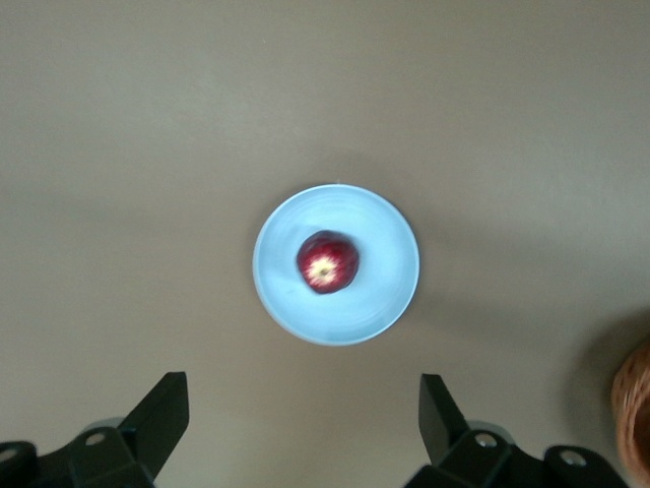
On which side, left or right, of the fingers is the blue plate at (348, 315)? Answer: right
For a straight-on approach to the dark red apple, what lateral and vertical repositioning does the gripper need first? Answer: right by 1.0 centimeters; up by 3.1 centimeters
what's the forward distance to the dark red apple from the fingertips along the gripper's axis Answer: 25.5 centimeters
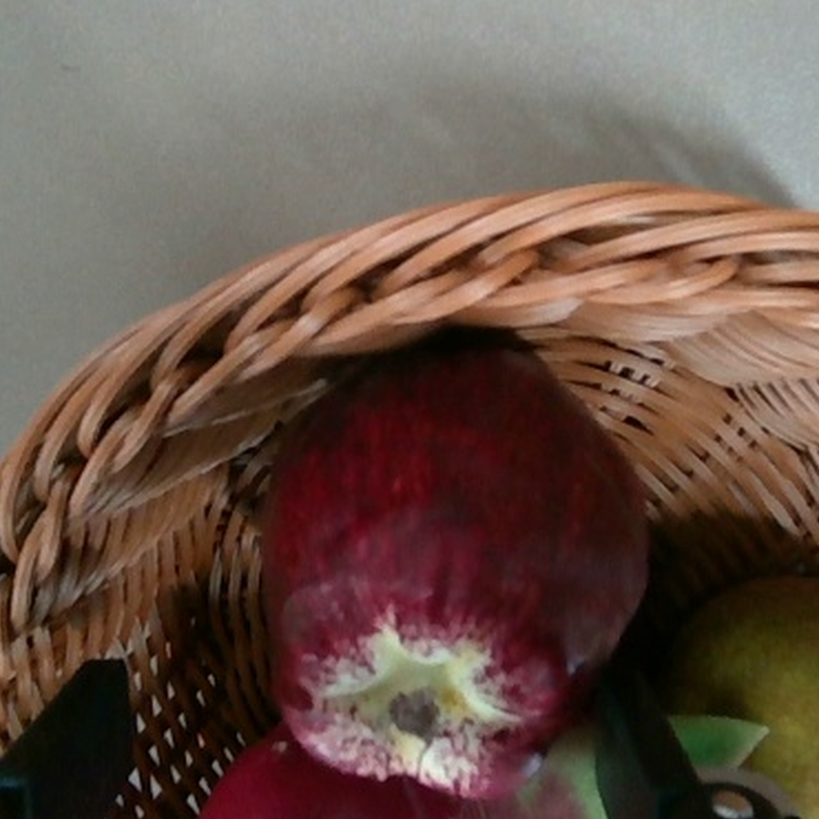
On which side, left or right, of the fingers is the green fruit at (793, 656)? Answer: right
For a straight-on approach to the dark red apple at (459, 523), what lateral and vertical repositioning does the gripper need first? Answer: right by 1.7 centimeters; up by 4.7 centimeters
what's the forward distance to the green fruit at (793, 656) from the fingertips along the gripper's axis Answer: 1.0 centimeters
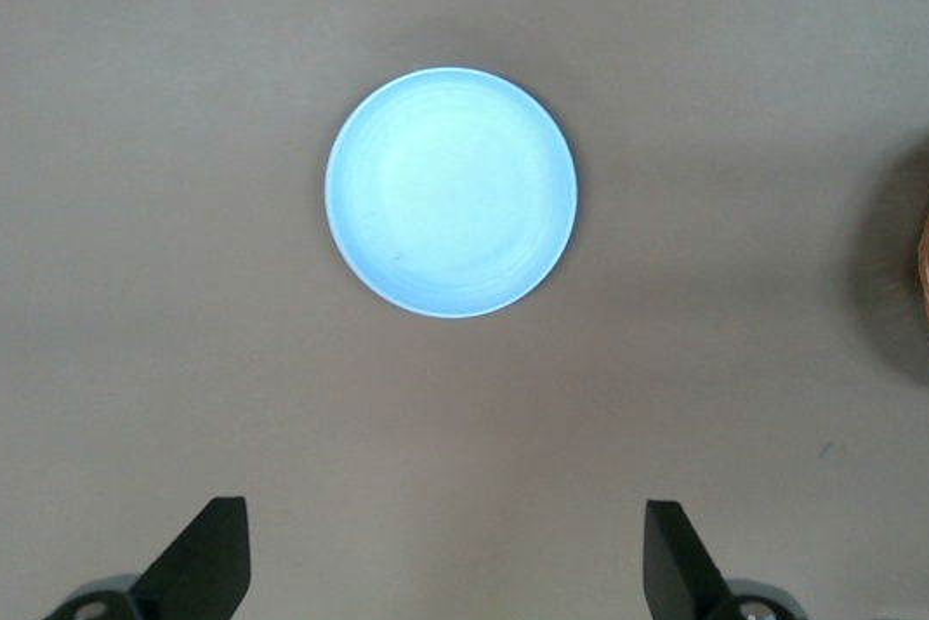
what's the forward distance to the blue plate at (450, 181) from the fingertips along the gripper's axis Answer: 39.8 centimeters
